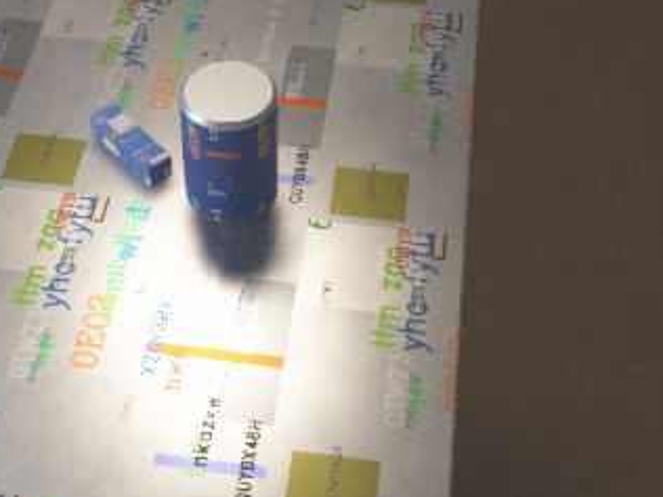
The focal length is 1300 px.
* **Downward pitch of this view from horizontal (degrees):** 50°
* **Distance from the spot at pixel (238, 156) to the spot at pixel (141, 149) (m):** 0.113 meters
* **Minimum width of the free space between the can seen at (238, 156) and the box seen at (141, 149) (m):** 0.014 meters
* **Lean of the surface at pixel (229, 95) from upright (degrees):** 90°
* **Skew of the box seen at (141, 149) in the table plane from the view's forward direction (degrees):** 44°
